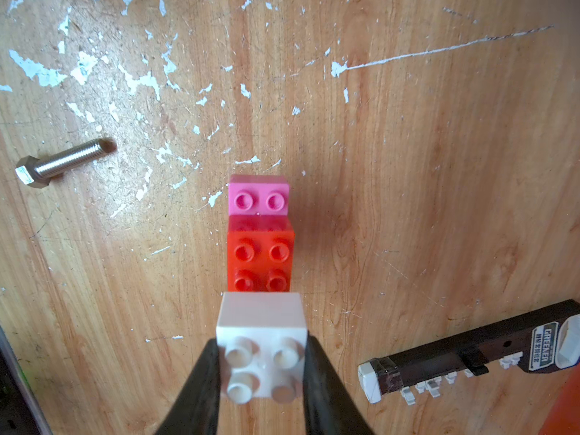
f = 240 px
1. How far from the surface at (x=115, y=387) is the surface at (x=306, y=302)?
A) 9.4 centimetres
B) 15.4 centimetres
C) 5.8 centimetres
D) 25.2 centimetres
D
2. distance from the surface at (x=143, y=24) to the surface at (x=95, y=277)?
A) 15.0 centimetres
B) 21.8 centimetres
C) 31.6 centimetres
B
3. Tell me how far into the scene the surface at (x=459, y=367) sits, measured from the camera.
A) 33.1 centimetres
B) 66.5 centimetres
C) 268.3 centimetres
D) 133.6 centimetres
A
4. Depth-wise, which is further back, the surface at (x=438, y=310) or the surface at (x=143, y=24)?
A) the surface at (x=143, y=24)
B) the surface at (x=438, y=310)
B
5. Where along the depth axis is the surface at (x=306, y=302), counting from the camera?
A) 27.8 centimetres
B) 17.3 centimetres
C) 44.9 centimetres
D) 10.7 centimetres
A
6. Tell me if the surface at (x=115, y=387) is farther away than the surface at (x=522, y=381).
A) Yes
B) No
B
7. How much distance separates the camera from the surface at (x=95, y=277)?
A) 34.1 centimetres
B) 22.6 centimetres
B
